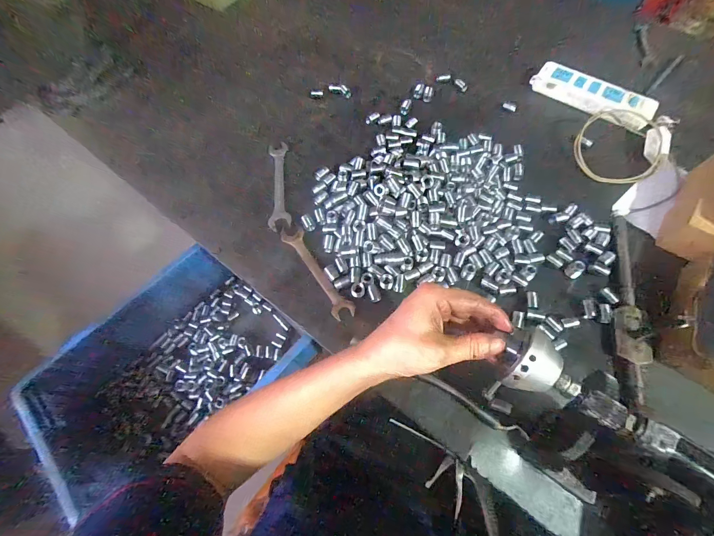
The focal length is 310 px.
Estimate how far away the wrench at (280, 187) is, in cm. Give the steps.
Edge pixels: (277, 147), (276, 231)
Real size across the view ≈ 14.3 cm
Apparent size = √((277 - 276)² + (231 - 147)²) = 84 px
Depth = focal length × real size / apparent size = 310 × 14.3 / 84 = 52.8 cm
